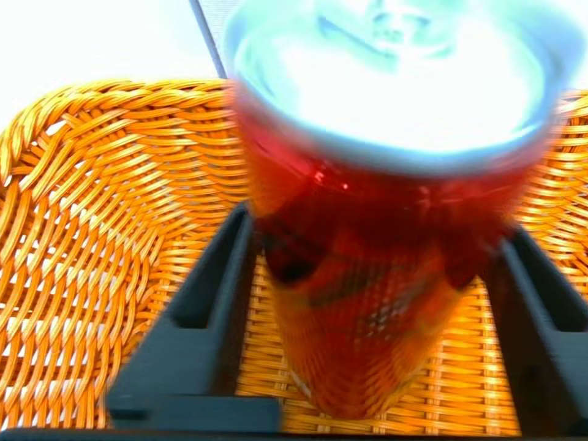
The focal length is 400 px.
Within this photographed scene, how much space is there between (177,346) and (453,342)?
0.499 feet

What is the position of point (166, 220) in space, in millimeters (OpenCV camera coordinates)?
(-70, 0, 228)

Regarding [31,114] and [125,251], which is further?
[125,251]

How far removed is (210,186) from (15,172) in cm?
8.1

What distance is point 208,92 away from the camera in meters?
0.175

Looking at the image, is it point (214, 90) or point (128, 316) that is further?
point (128, 316)

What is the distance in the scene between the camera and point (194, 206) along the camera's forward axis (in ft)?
0.733

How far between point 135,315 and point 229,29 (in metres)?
0.146

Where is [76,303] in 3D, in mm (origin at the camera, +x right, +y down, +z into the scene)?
(-98, 38, 188)

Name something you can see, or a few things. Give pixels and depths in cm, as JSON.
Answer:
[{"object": "weave", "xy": [56, 184], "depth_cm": 18.3}]

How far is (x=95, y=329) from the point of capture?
0.633ft

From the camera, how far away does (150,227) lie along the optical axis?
22.5cm

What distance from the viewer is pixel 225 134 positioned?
186 mm

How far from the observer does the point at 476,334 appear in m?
0.187

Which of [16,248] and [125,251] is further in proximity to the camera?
[125,251]

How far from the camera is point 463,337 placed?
0.187m

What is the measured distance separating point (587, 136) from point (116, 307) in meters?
0.225

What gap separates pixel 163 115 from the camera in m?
0.185
